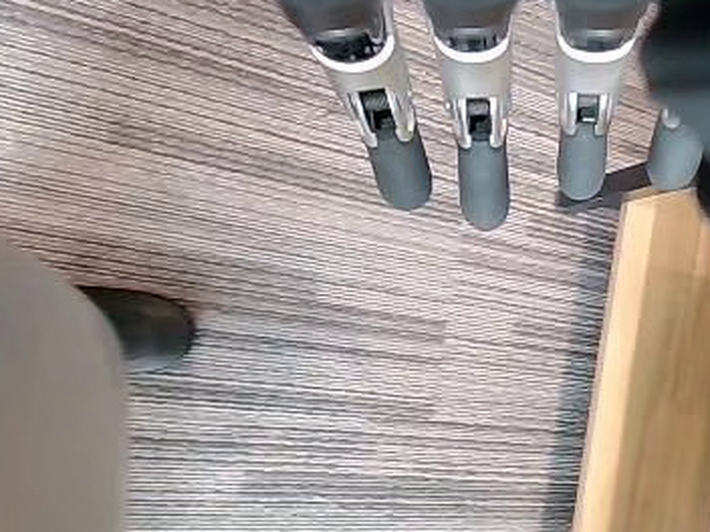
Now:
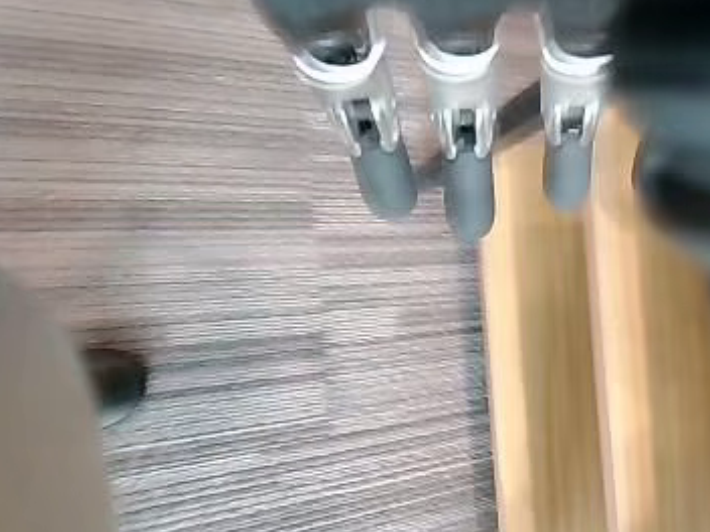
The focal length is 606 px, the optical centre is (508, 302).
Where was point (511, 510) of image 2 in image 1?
out of view
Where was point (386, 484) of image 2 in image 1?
[466, 480]
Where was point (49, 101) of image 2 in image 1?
[274, 62]
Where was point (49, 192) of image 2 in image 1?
[254, 141]
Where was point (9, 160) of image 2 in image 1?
[229, 105]
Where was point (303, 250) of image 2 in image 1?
[449, 244]
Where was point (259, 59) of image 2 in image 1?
hidden
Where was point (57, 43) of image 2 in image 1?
hidden
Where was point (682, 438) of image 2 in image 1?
out of view
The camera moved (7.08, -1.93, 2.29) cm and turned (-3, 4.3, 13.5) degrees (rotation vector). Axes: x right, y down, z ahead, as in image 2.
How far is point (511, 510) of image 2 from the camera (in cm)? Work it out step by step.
In image 1: out of view, so can't triangulate
Depth by eye: about 54.4 cm
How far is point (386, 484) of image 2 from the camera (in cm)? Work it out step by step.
In image 1: (466, 480)
Lens distortion: small
With the camera's turn undone = (466, 480) rotated by (3, -4.3, -13.5) degrees = (460, 457)
Parallax in x = 460 - 386 = 74 px
Pixels from centre = 460 - 508 = -48 px
Depth = (focal length * move right - pixels from centre * move ahead) / parallax = (606 * 7.08 - (-48) * 2.29) / 74 = (4290.48 - (-109.92)) / 74 = 4400.4 / 74 = 59.5 cm
